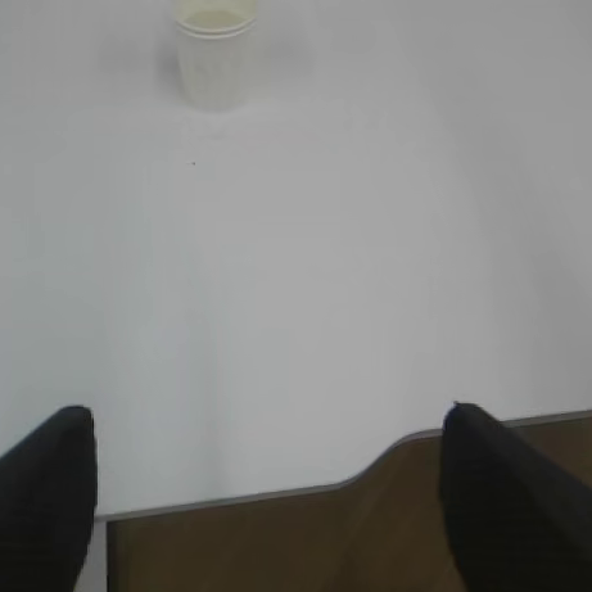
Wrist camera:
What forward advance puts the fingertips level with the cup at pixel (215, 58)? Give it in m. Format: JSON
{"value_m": 0.409}
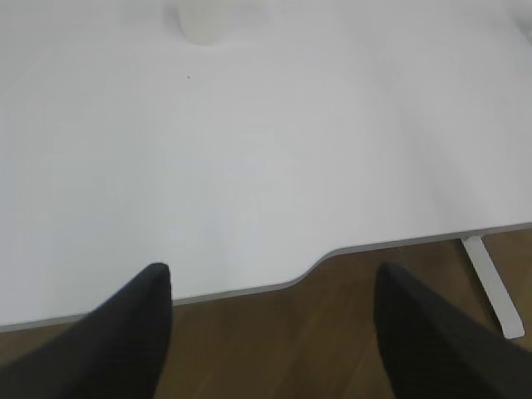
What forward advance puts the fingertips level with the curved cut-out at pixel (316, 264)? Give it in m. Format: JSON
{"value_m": 0.228}
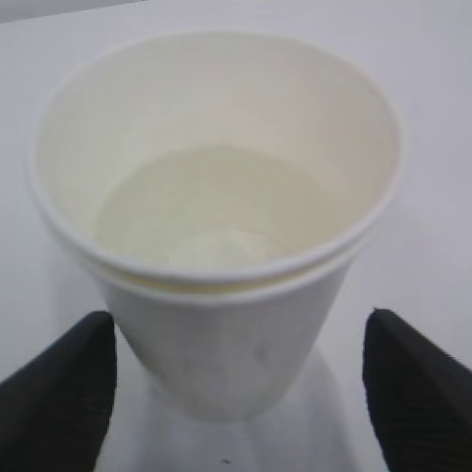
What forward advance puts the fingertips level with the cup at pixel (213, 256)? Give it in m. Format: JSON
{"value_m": 0.047}
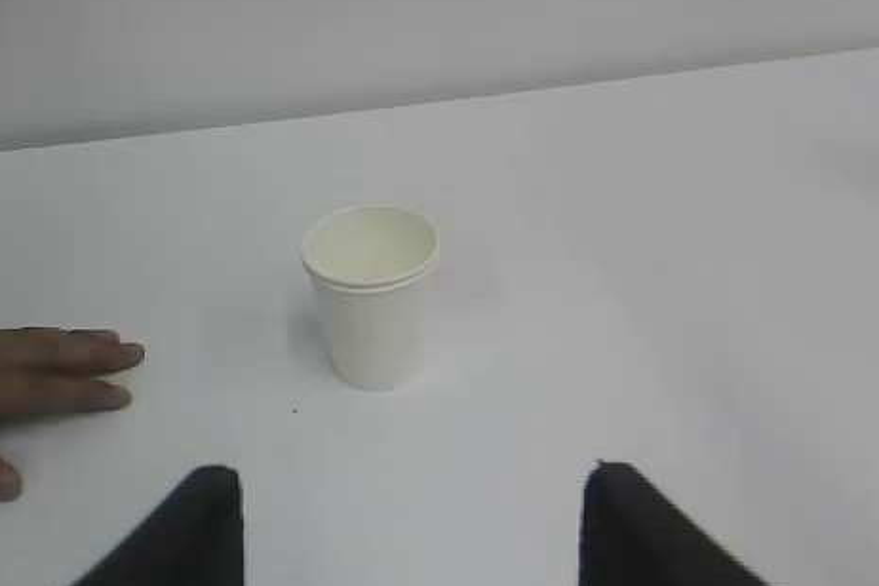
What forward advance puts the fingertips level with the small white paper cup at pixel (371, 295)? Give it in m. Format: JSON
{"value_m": 0.348}
